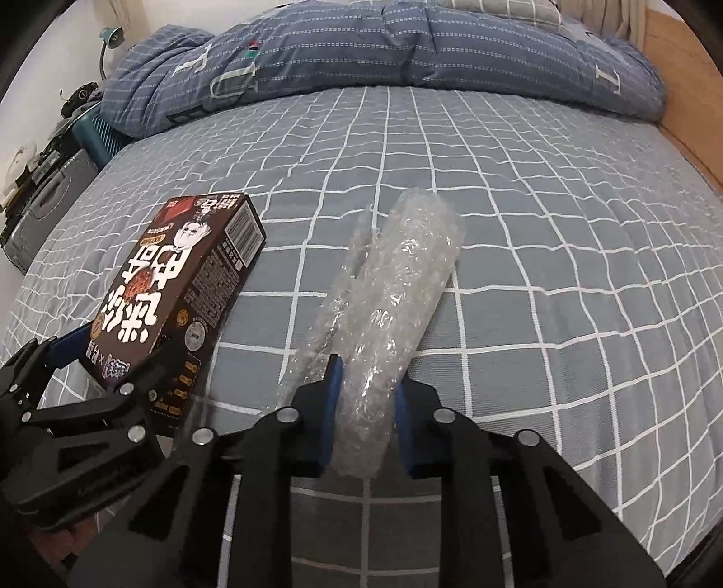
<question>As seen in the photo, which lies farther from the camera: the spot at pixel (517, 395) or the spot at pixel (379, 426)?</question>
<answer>The spot at pixel (517, 395)</answer>
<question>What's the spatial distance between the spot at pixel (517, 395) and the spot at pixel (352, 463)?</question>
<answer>About 3.5 in</answer>
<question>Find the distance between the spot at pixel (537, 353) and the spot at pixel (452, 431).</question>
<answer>About 3.7 in</answer>
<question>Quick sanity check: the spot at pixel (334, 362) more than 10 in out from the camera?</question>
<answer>No</answer>
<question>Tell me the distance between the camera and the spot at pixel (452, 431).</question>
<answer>About 2.7 in</answer>
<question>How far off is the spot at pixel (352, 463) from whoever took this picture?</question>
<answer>About 3.8 in</answer>
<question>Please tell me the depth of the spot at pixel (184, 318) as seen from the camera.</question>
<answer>About 4.9 in</answer>
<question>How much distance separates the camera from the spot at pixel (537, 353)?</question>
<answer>About 5.2 in</answer>
